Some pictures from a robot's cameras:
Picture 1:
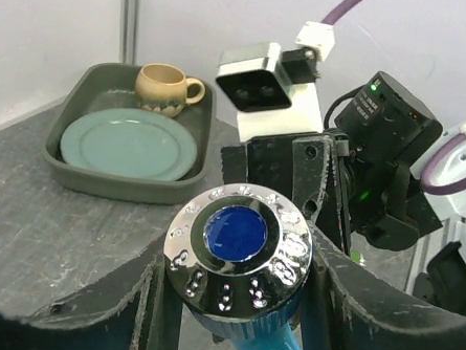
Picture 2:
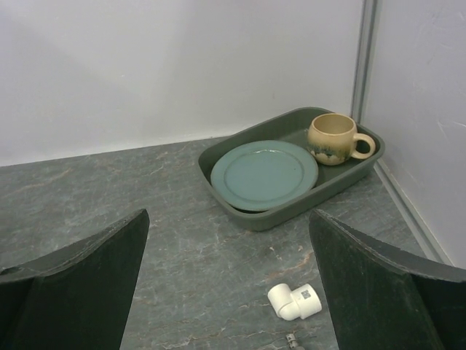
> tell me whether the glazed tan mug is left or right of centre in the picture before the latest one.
Left.
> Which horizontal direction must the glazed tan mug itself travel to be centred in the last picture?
Left.
